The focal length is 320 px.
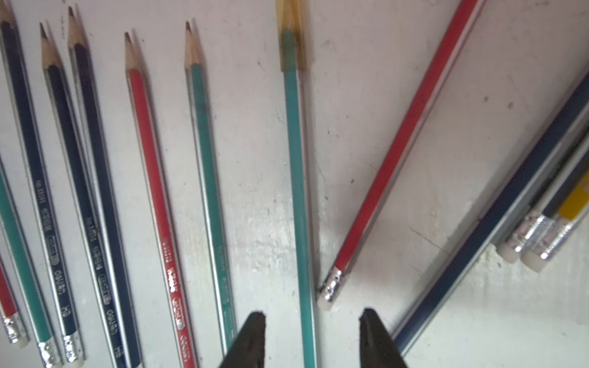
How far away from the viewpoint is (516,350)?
12.4 cm

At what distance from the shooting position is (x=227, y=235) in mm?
151

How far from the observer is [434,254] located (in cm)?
12.4

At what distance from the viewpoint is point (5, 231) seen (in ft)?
0.620

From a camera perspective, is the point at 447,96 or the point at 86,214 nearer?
the point at 447,96

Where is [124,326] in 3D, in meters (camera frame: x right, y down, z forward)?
(-0.084, 0.065, 0.177)

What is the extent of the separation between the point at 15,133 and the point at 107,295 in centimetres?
9.2

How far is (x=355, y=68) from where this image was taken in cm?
11.6

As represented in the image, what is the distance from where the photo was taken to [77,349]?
0.196m

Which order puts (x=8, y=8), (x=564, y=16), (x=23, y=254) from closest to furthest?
(x=564, y=16) → (x=8, y=8) → (x=23, y=254)

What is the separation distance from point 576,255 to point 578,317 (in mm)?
22

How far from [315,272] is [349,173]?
0.142 feet

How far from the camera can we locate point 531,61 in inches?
3.89

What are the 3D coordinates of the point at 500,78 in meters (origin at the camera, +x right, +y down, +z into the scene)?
(0.071, -0.034, 0.103)

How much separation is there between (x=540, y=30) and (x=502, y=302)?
91 millimetres

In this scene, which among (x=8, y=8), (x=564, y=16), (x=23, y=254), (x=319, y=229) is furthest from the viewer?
(x=23, y=254)

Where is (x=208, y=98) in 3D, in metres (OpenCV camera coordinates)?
(-0.036, -0.035, 0.138)

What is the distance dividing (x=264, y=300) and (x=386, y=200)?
7.0 cm

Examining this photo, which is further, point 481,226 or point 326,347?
point 326,347

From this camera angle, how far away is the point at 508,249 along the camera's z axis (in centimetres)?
11.2

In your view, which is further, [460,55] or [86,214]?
[86,214]

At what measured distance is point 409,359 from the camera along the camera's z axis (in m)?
0.138

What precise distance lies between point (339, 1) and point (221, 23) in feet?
0.161
